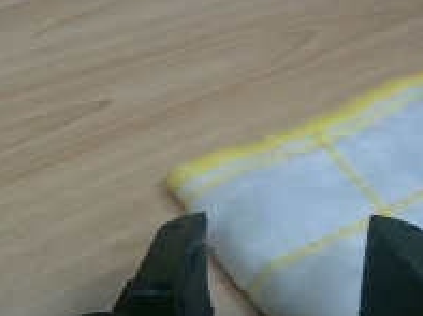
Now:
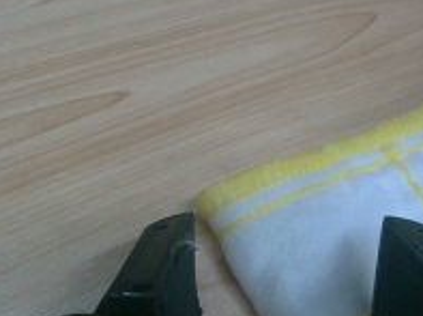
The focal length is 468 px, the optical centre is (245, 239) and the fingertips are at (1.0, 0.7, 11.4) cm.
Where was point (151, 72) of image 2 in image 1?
[128, 84]
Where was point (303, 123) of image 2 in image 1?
[252, 119]
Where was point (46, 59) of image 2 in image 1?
[43, 77]
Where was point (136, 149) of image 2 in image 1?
[118, 143]
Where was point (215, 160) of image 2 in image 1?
[181, 149]
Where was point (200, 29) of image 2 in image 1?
[167, 49]
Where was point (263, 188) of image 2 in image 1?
[216, 165]
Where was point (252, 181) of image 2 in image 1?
[207, 161]
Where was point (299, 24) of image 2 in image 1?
[248, 43]
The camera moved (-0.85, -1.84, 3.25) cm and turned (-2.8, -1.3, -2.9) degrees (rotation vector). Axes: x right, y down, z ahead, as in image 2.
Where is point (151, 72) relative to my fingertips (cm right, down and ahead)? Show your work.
In image 1: (128, 84)
Lens distortion: small
With the camera's turn undone = (128, 84) rotated by (2.8, 1.3, 2.9) degrees = (146, 54)
Shift in y = 54 - 72 = -18 px
Pixels from centre = 54 - 239 = -185 px
Depth = (focal length × move down - pixels from centre × move ahead) / shift = (468 × (-1.84) - (-185) × 3.25) / (-18) = (-861.12 - (-601.25)) / (-18) = -259.87 / (-18) = 14.4 cm
Right of the camera = (x - centre x) × depth / focal length = (151 - 245) × 14.4 / 468 = -2.9 cm
Down from the camera = (y - centre y) × depth / focal length = (72 - 239) × 14.4 / 468 = -5.1 cm
From the fingertips = (right, down, depth) - fingertips = (-2.9, -5.1, 14.4) - (1.0, 0.7, 11.4) = (-3.9, -5.8, 3.0) cm
Between the fingers? no
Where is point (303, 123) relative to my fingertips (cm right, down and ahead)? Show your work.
In image 1: (252, 119)
Lens distortion: small
With the camera's turn undone = (252, 119) rotated by (2.8, 1.3, 2.9) degrees = (270, 95)
Shift in x = 270 - 303 = -33 px
Pixels from centre = 270 - 245 = 25 px
Depth = (focal length × move right - pixels from centre × move ahead) / shift = (468 × (-0.85) - 25 × 3.25) / (-33) = (-397.8 - 81.25) / (-33) = -479.05 / (-33) = 14.5 cm
Right of the camera = (x - centre x) × depth / focal length = (303 - 245) × 14.5 / 468 = 1.8 cm
Down from the camera = (y - centre y) × depth / focal length = (123 - 239) × 14.5 / 468 = -3.6 cm
From the fingertips = (right, down, depth) - fingertips = (1.8, -3.6, 14.5) - (1.0, 0.7, 11.4) = (0.8, -4.3, 3.1) cm
Between the fingers? no
